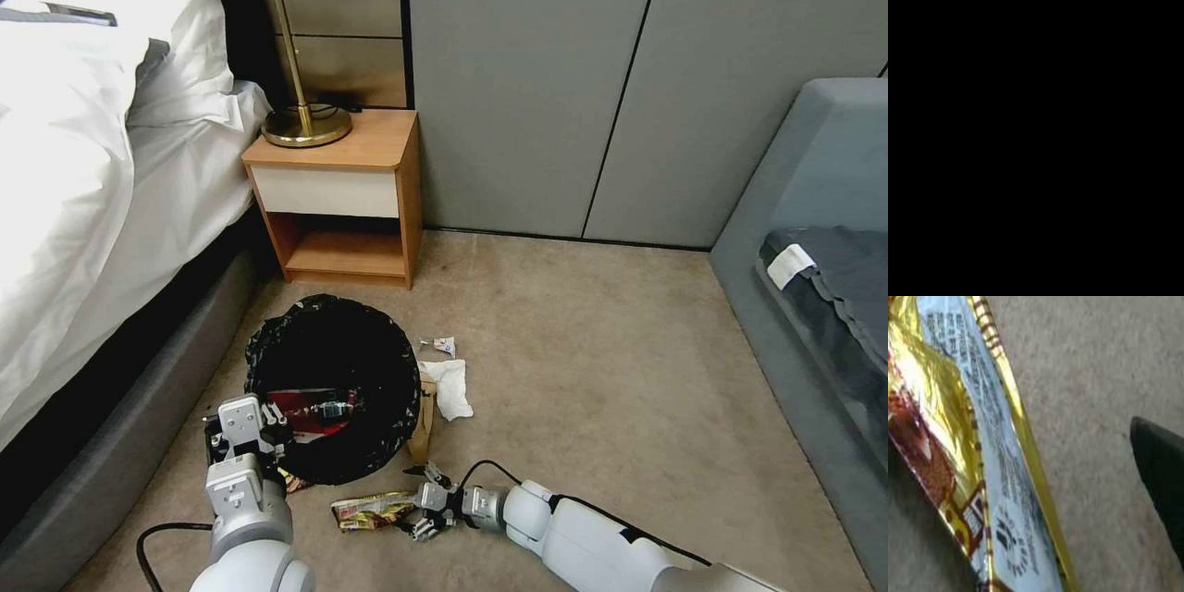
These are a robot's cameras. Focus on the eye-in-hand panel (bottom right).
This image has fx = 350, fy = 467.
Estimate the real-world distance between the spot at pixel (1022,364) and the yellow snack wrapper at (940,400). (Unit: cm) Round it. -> 6 centimetres
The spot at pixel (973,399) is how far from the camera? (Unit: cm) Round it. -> 12 centimetres
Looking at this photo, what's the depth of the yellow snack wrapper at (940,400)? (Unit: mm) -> 118 millimetres
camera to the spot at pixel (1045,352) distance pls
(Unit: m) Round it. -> 0.18 metres
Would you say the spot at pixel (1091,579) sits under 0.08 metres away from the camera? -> No
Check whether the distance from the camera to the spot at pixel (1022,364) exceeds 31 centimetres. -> No
